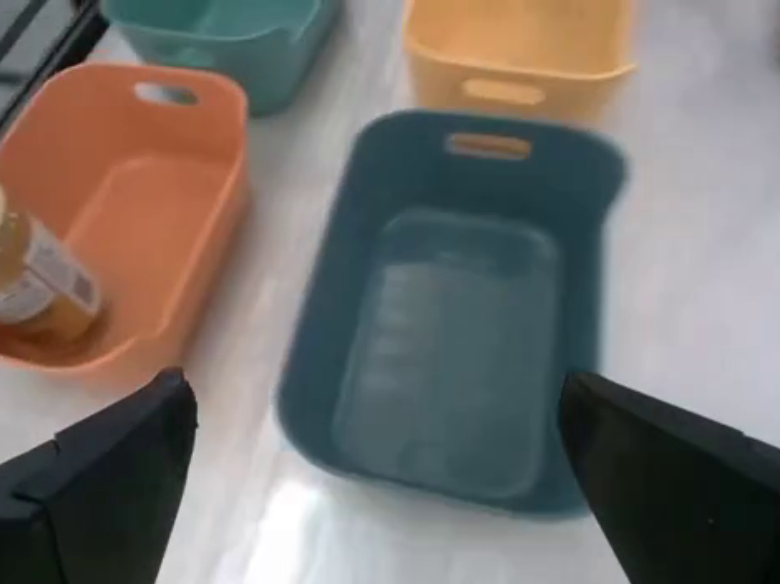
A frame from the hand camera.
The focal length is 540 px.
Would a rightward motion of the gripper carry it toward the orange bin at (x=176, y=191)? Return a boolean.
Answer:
False
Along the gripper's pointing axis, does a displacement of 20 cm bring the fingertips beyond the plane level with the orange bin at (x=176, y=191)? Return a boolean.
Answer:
False
